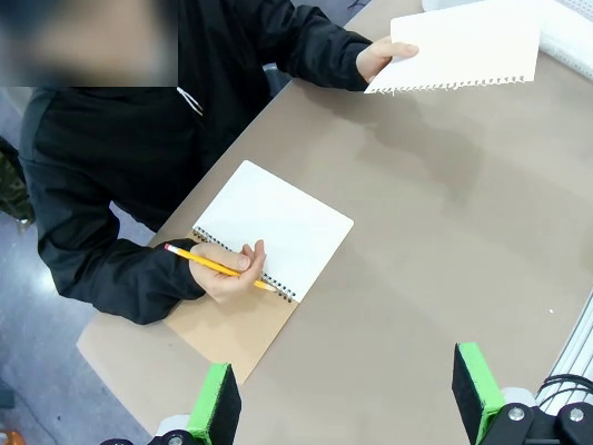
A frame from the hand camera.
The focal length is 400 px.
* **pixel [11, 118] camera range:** 2180 mm
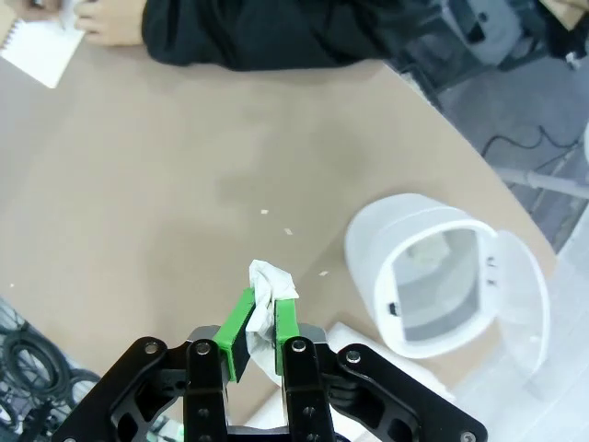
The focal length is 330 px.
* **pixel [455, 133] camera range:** 372 mm
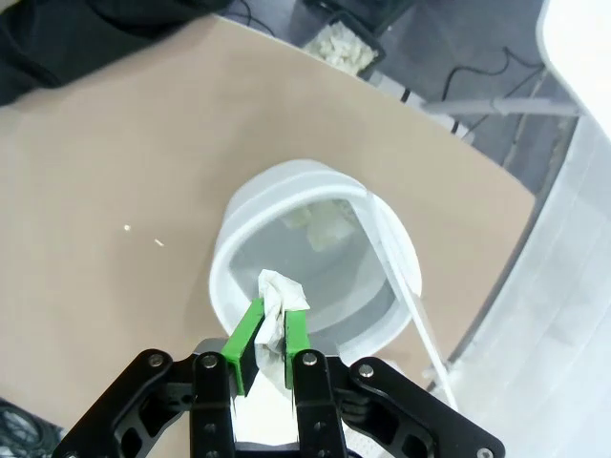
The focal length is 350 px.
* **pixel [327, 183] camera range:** 204 mm
